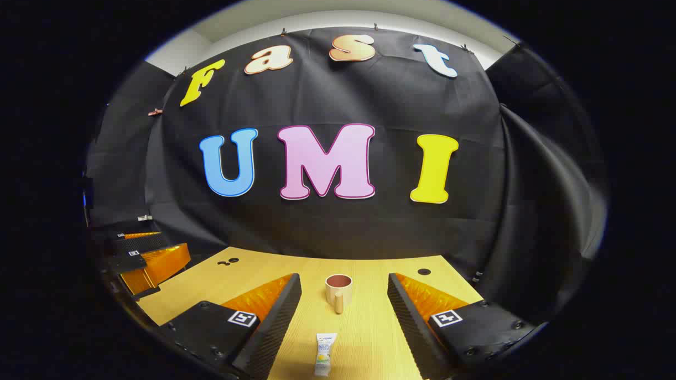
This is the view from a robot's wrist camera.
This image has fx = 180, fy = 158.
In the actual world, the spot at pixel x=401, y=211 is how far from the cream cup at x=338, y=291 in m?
0.420
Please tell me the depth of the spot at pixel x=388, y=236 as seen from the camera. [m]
0.693
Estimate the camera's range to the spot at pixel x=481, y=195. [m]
0.592
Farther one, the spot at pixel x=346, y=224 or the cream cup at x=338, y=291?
spot at pixel x=346, y=224
